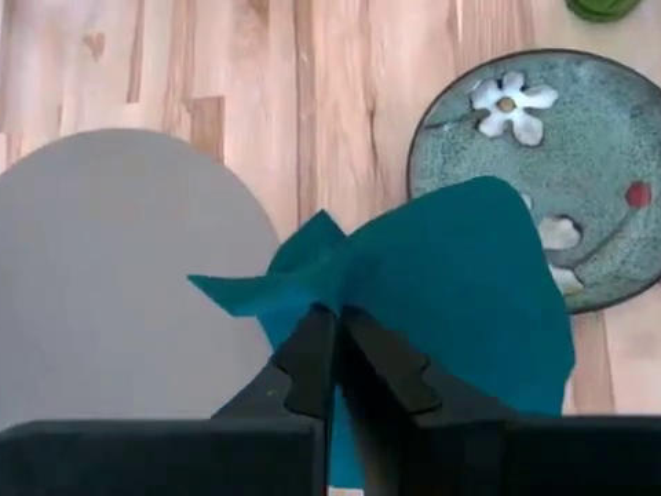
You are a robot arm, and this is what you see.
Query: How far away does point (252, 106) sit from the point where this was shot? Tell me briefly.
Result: The depth of point (252, 106) is 420 mm.
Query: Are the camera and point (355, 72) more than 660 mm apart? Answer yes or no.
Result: No.
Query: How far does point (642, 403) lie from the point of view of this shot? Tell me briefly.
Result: Looking through the camera, point (642, 403) is about 344 mm away.
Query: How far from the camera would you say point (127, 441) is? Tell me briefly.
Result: The depth of point (127, 441) is 33 mm.
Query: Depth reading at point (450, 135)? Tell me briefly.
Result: The depth at point (450, 135) is 380 mm.
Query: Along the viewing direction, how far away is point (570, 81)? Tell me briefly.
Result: The camera sees point (570, 81) at a depth of 377 mm.
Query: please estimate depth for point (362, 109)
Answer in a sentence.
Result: The estimated depth of point (362, 109) from the camera is 408 mm.
